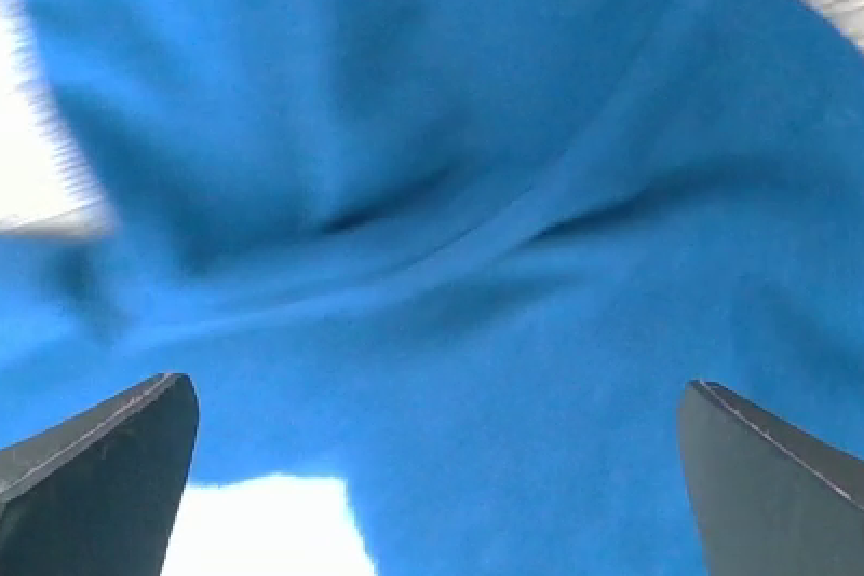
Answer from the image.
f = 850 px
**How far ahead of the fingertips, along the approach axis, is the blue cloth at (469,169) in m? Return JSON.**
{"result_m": 0.079}

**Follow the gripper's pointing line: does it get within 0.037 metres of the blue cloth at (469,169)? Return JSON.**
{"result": true}

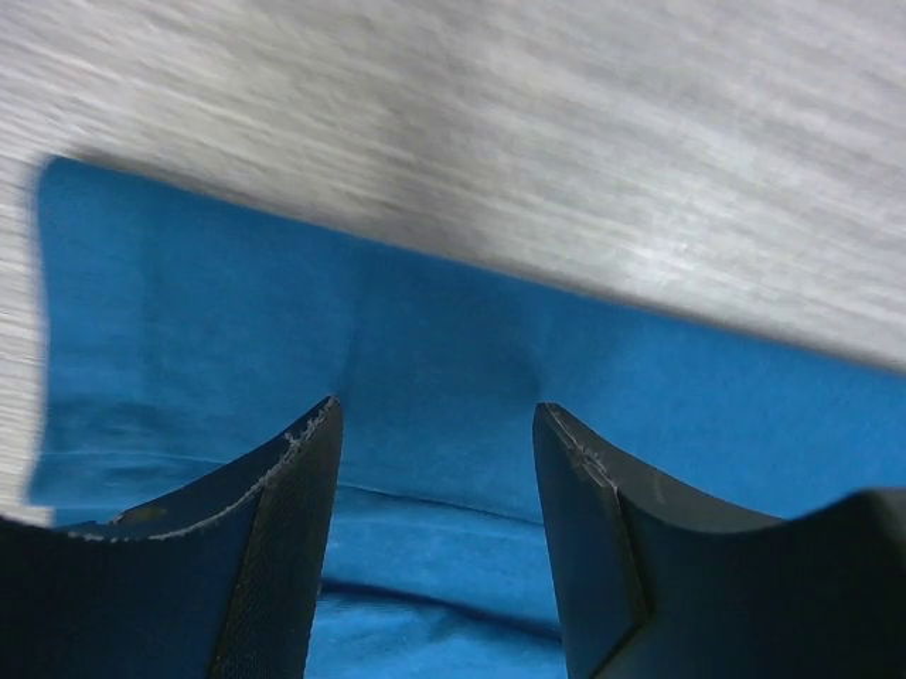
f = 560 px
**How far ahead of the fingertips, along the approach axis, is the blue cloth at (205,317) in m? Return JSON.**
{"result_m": 0.016}

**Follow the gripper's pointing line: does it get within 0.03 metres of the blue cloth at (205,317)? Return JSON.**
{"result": false}

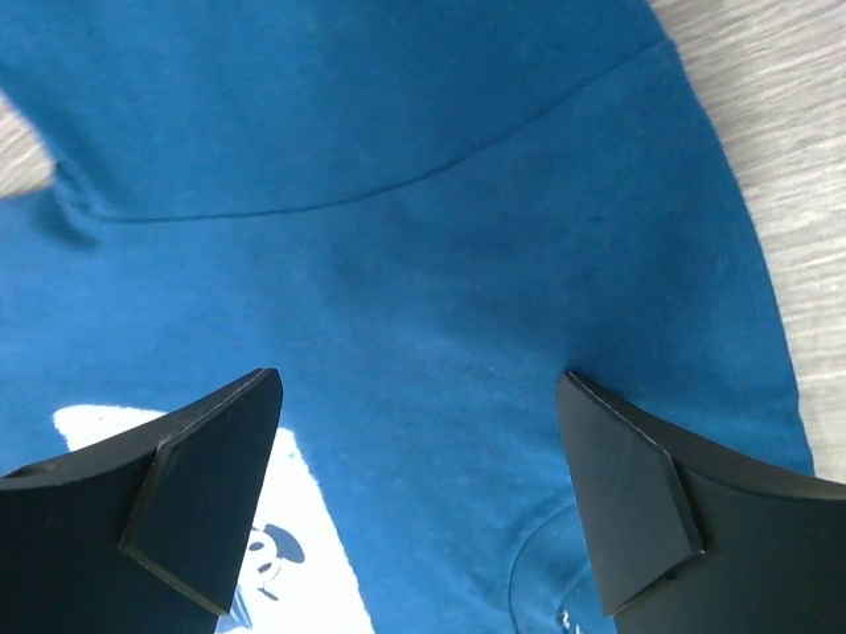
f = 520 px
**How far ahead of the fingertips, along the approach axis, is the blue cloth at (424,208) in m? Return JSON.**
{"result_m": 0.037}

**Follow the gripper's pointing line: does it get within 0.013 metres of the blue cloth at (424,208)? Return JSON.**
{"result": false}

